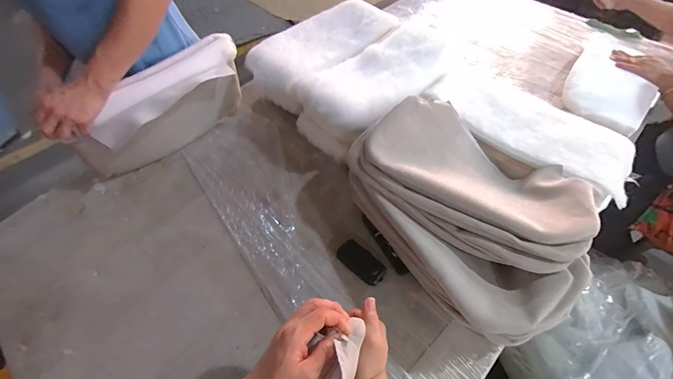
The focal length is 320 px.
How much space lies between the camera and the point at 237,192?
790 millimetres

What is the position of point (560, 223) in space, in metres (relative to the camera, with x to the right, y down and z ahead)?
(0.385, 0.058, 0.552)

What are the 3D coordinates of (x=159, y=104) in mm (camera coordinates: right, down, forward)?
(-428, -204, 775)

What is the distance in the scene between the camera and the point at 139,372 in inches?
22.19

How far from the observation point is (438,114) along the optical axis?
28.24 inches

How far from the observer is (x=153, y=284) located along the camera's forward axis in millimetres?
648

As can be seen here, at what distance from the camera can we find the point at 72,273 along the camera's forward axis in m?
0.67

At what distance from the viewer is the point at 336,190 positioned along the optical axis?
796 mm

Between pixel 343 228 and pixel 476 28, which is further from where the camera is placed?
pixel 476 28

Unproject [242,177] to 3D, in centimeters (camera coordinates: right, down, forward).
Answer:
(-23.8, -3.0, 81.6)

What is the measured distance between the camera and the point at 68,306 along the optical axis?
2.054 feet

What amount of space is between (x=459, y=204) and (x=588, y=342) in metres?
0.74

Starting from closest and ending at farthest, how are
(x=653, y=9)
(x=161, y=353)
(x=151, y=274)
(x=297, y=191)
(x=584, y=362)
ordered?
(x=161, y=353), (x=151, y=274), (x=297, y=191), (x=584, y=362), (x=653, y=9)

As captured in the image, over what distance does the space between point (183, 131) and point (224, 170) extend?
0.553 ft

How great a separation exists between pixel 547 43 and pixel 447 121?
2.738ft

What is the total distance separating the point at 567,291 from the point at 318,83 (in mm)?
653

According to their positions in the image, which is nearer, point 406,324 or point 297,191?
point 406,324

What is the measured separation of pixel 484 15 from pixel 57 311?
1.68 metres

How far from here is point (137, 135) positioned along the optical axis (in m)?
0.78

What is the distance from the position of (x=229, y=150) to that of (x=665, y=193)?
1.36 metres

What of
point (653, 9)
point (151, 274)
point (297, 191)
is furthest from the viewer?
point (653, 9)

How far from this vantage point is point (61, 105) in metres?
0.65

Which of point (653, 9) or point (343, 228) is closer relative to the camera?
point (343, 228)
